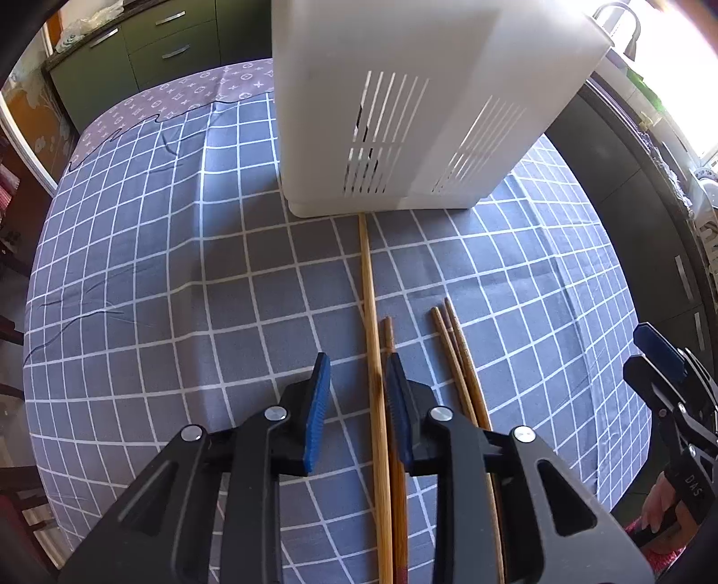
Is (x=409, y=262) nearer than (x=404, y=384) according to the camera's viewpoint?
No

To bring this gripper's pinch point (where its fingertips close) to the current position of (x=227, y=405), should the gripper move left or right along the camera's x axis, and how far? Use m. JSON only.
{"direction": "left", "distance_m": 0.063}

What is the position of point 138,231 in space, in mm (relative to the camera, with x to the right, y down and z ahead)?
(-144, -42, 137)

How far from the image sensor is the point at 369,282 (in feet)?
0.485

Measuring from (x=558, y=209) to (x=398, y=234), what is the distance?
18.7 cm

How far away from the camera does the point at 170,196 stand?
0.148 meters

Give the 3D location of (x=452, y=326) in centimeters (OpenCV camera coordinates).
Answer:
(5.4, 1.8, 14.8)

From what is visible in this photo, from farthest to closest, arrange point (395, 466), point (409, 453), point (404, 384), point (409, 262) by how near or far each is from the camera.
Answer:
point (409, 262), point (395, 466), point (404, 384), point (409, 453)

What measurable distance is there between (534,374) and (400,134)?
162mm

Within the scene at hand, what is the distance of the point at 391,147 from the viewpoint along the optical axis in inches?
4.33

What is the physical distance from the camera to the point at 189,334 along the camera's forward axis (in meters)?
0.124

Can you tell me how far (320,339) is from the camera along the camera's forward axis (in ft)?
0.445

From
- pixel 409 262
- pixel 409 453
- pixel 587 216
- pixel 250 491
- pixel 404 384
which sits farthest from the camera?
pixel 587 216

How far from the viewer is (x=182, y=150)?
6.38 inches

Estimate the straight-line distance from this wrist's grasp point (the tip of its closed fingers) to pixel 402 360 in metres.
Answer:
0.025

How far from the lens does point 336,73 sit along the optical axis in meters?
0.069

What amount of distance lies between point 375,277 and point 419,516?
0.137m

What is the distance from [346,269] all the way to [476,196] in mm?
100

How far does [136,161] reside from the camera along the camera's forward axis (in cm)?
15.4

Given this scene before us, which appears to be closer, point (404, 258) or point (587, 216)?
point (404, 258)

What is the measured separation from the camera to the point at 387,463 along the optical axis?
11.7 centimetres

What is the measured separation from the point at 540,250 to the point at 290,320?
0.191 m

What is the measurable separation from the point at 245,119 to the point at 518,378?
0.906 ft

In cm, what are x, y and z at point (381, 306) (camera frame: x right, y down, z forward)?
(1.3, 0.6, 14.6)

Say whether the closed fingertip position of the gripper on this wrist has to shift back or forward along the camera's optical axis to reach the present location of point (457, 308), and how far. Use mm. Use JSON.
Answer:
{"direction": "forward", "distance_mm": 23}

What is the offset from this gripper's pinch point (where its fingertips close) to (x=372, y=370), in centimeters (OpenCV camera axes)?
(0.8, 0.3, 0.3)

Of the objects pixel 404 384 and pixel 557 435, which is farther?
pixel 557 435
